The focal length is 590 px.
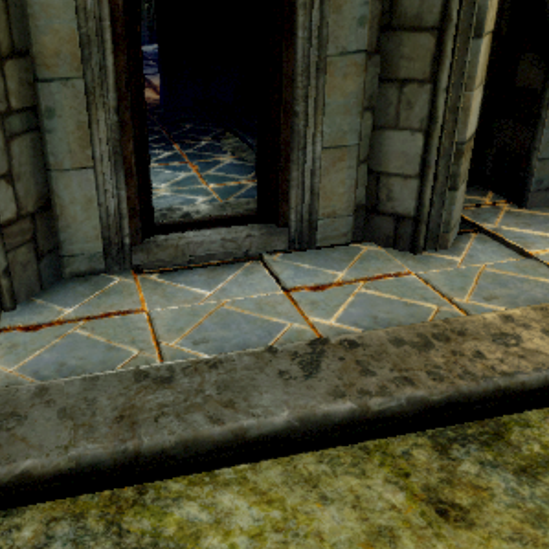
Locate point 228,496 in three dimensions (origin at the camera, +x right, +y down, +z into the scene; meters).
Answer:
(-0.25, 1.12, 2.95)

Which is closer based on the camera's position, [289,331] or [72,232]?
[289,331]

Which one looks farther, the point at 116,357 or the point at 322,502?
the point at 116,357

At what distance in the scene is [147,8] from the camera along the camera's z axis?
23.3 meters

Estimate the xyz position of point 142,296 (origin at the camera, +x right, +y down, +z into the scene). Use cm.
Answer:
(-106, 18, 453)

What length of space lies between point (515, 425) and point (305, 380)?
1.22 meters

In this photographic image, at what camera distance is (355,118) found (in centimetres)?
498

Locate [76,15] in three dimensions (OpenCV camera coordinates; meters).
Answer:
(-1.39, -1.80, 3.91)

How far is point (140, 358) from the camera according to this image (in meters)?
3.76

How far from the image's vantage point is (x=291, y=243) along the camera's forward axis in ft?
17.4

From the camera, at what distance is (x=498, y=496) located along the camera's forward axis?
3.02 m

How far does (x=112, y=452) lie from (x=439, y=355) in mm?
2016

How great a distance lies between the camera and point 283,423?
310 centimetres

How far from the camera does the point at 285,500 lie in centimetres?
294

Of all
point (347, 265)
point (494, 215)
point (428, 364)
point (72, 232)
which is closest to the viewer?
point (428, 364)

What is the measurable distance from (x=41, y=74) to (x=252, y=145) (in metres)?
4.52

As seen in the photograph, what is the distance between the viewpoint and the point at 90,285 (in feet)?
15.1

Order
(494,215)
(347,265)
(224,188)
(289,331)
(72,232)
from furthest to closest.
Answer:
(224,188), (494,215), (347,265), (72,232), (289,331)

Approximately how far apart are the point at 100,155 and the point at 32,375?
174 cm

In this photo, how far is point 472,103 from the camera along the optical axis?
496 centimetres

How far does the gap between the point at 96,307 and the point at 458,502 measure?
8.90 ft

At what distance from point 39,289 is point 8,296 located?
361mm

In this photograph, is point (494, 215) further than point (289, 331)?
Yes
